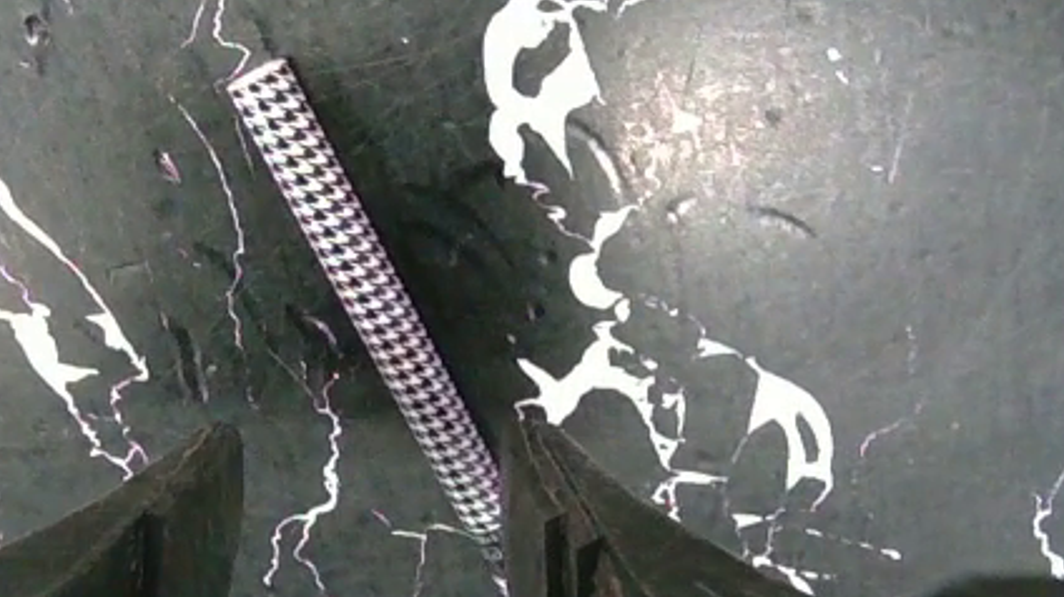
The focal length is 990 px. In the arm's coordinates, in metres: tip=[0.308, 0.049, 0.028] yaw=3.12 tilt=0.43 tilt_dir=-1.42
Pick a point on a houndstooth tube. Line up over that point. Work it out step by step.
Houndstooth tube: at (269, 104)
Where the gripper would land: (381, 387)
Error right in the picture ≈ -0.015 m
Error up in the picture ≈ 0.047 m
Picture right, in the arm's axes = (cos(yaw), sin(yaw)) = (cos(3.12), sin(3.12)) = (-1.000, 0.022)
Picture up, in the arm's axes = (-sin(yaw), cos(yaw)) = (-0.022, -1.000)
Move = error right × picture right + error up × picture up = -0.015 × (-1.000, 0.022) + 0.047 × (-0.022, -1.000) = (0.014, -0.047) m
Goal = tip + move = (0.308, 0.049) + (0.014, -0.047) = (0.322, 0.002) m
Distance to move = √(0.014² + (-0.047)²) = 0.049 m
Lined up to begin with (within 0.02 m)? 0.049 ≥ 0.02, so no
